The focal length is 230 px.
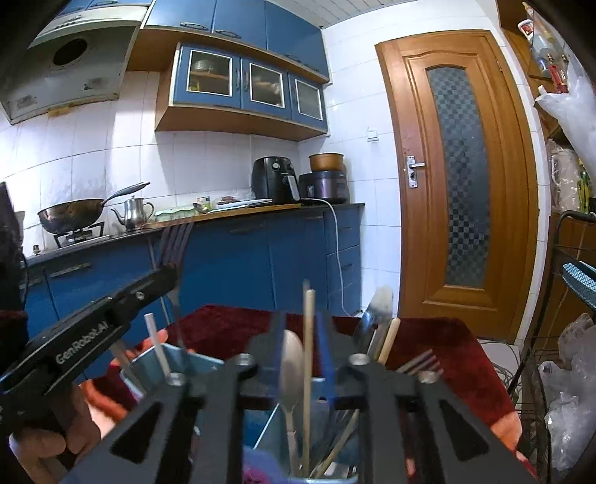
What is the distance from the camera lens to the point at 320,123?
1.38 metres

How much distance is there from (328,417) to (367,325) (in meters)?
0.07

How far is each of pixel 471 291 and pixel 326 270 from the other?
0.85 metres

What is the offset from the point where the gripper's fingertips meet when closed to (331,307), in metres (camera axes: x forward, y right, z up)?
(1.194, 0.194, -0.253)

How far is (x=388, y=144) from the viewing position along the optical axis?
1.19 meters

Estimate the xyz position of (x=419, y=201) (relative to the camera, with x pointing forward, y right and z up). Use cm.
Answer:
(109.2, 65.6, 30.9)

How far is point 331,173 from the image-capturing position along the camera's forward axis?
129.8 cm

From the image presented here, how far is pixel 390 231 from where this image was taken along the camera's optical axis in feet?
4.41

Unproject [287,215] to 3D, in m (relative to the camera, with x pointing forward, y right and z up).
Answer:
(0.990, -0.050, 0.192)

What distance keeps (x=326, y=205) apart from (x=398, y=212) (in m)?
0.48

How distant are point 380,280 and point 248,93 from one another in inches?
54.97

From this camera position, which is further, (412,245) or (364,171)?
(364,171)

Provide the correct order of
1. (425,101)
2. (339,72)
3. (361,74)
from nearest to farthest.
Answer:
(425,101)
(361,74)
(339,72)

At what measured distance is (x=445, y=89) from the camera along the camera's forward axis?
797 millimetres

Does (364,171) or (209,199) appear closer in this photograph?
(209,199)

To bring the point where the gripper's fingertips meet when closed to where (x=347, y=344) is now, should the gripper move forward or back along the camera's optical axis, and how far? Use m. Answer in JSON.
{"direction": "back", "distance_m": 0.037}

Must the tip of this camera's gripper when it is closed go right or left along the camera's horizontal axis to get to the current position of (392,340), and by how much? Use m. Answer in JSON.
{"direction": "right", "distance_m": 0.053}

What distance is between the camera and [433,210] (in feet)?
3.47

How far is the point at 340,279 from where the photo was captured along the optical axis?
1356mm

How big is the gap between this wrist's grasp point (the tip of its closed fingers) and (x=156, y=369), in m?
0.15

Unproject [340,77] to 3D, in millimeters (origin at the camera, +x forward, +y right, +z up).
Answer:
(1239, 298, 1299)

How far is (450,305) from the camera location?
1079mm

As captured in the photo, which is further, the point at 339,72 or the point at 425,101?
the point at 339,72

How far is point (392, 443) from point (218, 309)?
0.48 m

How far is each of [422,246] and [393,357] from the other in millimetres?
1048

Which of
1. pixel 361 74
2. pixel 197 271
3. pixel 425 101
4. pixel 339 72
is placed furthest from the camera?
pixel 339 72

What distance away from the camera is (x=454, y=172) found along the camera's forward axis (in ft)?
3.07
